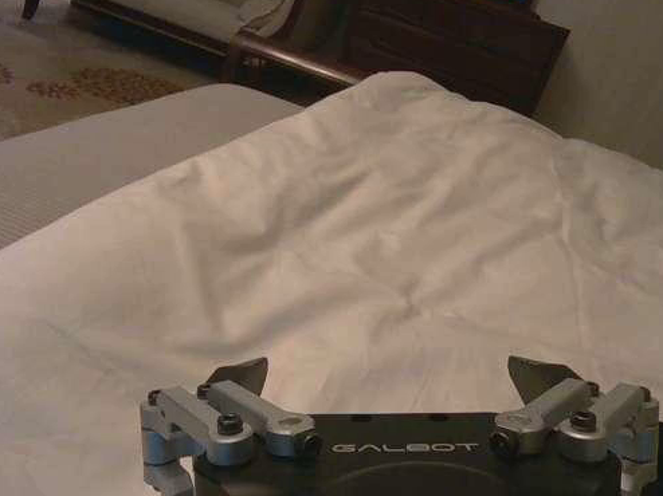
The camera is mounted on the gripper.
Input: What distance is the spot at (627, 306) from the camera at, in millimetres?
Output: 591
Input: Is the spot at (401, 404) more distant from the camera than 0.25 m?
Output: yep
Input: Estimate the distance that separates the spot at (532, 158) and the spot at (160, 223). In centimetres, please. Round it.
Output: 83
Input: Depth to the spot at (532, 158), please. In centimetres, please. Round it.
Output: 104
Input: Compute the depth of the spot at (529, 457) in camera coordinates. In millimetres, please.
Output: 134
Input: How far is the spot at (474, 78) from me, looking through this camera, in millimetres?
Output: 2849
